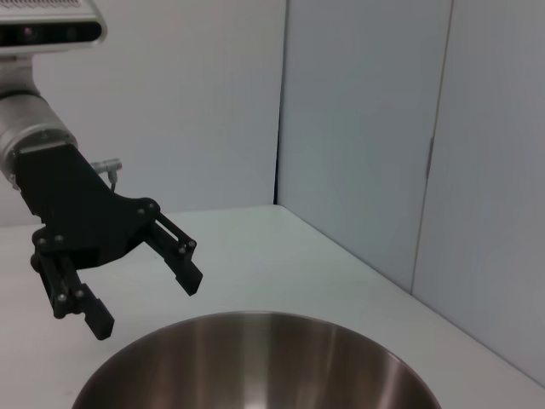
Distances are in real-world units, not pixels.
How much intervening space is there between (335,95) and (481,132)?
282 mm

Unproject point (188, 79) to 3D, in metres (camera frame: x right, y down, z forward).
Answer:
(-0.145, -0.203, 0.834)

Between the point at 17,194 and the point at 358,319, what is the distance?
0.542 m

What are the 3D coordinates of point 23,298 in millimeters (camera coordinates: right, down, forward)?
(-287, 105, 587)

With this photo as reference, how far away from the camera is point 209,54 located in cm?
83.5

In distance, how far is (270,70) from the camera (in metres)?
0.884

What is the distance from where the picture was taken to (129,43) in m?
0.781

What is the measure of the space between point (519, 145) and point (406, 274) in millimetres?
235

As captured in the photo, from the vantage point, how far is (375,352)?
0.368 metres

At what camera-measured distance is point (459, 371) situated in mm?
511

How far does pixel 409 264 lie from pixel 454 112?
0.661ft

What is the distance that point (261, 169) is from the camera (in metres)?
0.940

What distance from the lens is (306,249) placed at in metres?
0.781

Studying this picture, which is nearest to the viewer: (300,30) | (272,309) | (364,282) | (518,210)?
(518,210)

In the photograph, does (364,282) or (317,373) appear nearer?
(317,373)

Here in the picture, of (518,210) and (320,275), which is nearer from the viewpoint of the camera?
(518,210)

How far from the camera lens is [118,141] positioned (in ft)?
2.699

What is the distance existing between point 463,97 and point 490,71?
0.041 m

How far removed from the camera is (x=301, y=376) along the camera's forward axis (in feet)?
1.285

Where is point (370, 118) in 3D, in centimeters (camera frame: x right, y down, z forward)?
(12.4, -11.7, 69.7)

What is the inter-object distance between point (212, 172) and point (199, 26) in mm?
240

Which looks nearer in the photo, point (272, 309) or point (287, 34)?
point (272, 309)

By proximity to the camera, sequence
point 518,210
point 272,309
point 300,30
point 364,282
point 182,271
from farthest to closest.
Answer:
point 300,30 → point 364,282 → point 272,309 → point 518,210 → point 182,271
